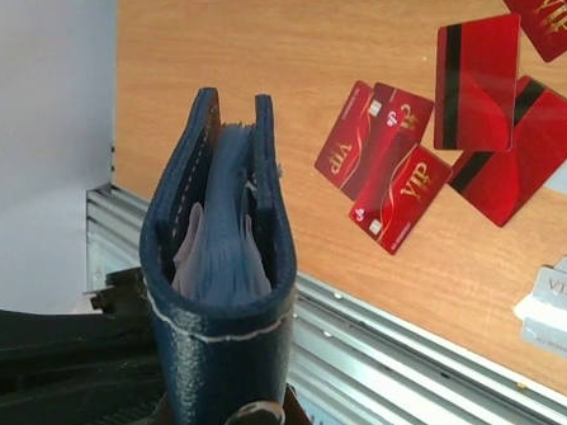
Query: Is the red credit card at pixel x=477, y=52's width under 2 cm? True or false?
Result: False
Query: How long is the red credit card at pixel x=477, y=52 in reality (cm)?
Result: Around 8.5 cm
